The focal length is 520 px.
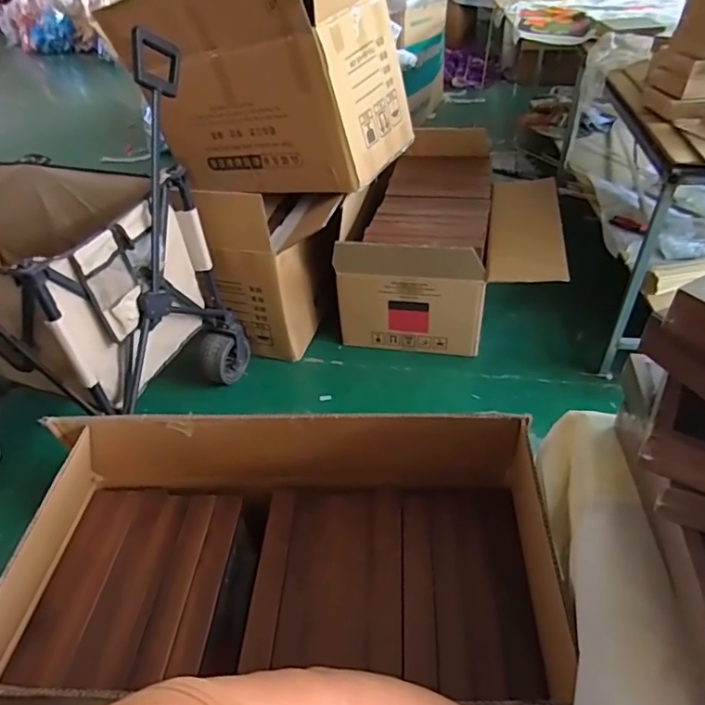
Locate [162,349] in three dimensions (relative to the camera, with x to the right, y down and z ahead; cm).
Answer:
(-52.0, -0.9, 143.9)

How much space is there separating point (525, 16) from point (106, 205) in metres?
1.862

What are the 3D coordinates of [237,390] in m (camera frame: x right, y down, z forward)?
(-0.370, 0.124, 1.697)

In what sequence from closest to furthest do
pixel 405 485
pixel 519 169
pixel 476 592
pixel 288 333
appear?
pixel 476 592 → pixel 405 485 → pixel 288 333 → pixel 519 169

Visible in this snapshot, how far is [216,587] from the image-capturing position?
2.619 ft

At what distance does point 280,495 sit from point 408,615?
0.281m

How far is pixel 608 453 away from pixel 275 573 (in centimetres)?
50.7

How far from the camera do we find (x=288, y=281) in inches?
62.32

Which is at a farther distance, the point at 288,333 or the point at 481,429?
the point at 288,333

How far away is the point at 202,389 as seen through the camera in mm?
1656

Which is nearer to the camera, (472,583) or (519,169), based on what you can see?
(472,583)

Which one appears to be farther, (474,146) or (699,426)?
(474,146)

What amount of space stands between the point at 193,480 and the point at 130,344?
0.510 metres

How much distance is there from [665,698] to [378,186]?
1695 mm

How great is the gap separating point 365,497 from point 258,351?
95.5cm

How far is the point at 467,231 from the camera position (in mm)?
1583

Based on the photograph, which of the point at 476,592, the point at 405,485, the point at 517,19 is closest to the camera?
the point at 476,592

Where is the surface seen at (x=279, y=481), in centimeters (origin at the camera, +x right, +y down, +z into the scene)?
(-12.4, 22.0, 89.3)

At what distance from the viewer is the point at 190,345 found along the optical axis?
1.584 meters

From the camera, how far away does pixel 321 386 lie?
168.7cm

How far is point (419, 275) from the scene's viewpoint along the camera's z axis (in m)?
1.529

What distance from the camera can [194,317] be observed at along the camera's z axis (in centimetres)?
153.2

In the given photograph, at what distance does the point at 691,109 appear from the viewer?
49.26 inches
